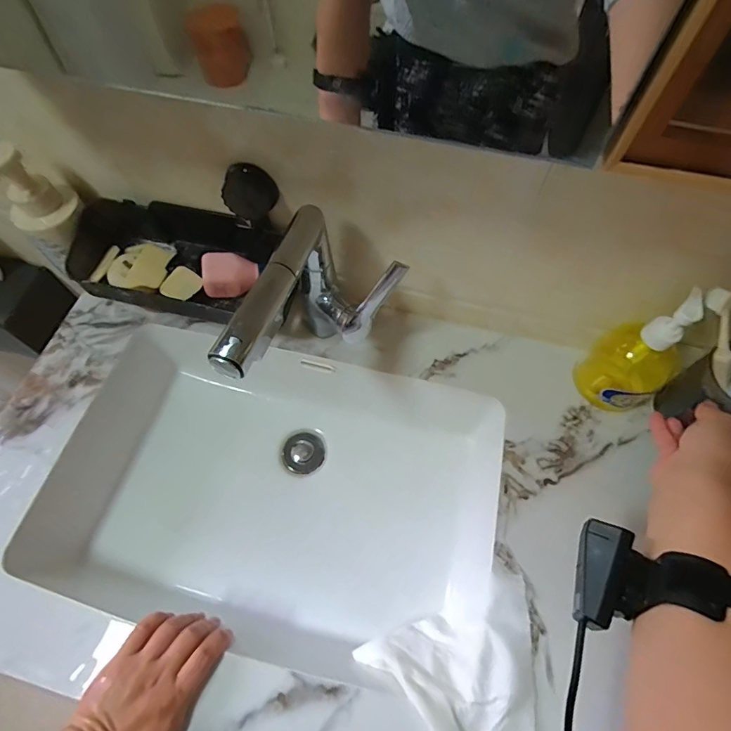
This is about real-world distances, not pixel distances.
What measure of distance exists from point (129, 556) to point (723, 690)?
0.60 m

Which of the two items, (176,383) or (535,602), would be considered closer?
(535,602)

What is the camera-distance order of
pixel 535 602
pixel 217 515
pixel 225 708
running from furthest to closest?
pixel 217 515
pixel 535 602
pixel 225 708

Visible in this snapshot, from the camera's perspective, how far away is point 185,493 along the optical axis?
2.044ft

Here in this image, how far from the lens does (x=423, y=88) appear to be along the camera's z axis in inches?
29.16

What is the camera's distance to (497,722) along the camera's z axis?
0.40 meters

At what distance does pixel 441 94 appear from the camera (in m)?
0.74

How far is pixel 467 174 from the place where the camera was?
434 mm

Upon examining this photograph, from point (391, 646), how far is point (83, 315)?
0.57 m

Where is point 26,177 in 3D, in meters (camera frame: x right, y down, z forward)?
(-0.372, -0.206, 0.479)

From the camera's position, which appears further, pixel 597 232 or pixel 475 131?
pixel 475 131

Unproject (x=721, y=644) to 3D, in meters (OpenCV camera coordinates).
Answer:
(0.199, 0.156, 0.244)

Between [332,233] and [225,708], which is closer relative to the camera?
[225,708]

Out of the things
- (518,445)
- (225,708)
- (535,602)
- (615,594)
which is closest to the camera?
(615,594)

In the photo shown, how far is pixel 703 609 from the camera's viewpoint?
262mm

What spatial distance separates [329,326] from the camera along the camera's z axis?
56.3cm

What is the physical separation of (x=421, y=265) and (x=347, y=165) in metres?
0.14

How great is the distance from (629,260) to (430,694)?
19.07 inches

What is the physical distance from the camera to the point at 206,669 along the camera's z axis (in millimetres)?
412

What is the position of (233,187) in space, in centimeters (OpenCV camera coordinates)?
(-14.2, -19.2, 47.0)

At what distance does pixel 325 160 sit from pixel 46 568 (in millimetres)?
546

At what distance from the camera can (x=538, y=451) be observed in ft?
1.68

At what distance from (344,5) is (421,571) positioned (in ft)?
2.52
